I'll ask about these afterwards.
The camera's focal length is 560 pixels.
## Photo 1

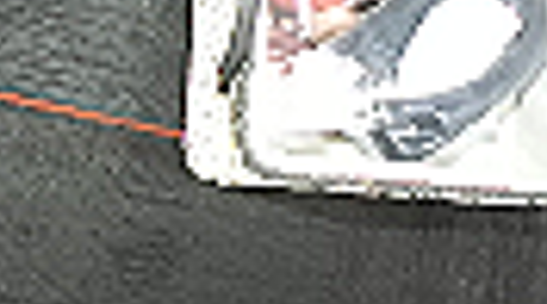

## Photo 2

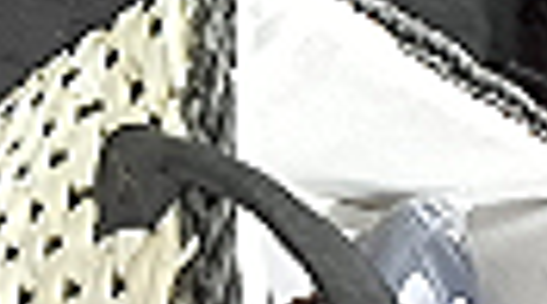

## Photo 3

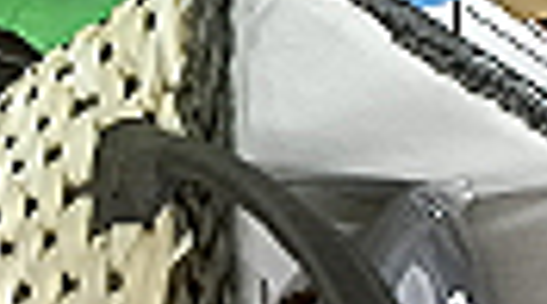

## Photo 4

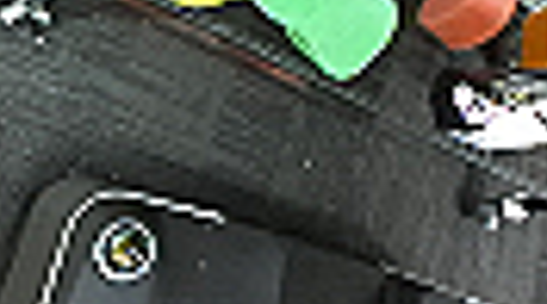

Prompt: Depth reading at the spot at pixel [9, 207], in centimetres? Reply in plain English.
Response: Approximately 72.2 centimetres.

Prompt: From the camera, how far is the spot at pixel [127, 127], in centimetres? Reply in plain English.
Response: Its depth is about 81.4 centimetres.

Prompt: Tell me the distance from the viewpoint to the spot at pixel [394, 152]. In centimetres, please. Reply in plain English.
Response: 105.7 centimetres from the camera.

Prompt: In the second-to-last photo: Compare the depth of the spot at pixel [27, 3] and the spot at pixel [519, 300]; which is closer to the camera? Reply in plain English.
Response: The closer one is the spot at pixel [519, 300].

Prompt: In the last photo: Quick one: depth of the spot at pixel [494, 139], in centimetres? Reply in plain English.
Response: The camera is 79.7 centimetres from the spot at pixel [494, 139].

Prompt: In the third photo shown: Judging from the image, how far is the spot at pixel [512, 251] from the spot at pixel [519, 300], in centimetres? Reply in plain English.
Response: ~3.7 centimetres

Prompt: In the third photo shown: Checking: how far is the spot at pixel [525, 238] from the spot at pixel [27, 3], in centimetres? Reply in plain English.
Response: Around 47.4 centimetres, point to point.

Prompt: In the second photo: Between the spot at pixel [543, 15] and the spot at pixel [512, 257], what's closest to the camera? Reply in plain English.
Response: The spot at pixel [512, 257], I think.

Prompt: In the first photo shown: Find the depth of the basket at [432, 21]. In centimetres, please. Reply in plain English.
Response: I'd estimate 55.1 centimetres.

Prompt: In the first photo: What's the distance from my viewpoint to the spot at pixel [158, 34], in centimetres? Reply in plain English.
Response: It's about 53.1 centimetres away.

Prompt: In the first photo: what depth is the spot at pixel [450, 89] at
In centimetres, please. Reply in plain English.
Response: Its depth is about 53.7 centimetres.

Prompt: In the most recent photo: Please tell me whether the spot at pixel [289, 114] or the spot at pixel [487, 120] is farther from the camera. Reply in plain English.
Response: Farther: the spot at pixel [289, 114]

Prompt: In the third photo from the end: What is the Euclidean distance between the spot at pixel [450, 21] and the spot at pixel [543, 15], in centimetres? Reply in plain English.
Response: Close to 65.2 centimetres.

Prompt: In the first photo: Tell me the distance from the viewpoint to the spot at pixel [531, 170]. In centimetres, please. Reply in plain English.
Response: Roughly 61.2 centimetres from the viewpoint.

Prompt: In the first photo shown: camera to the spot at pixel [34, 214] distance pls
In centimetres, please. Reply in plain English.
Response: The depth is 48.4 centimetres.

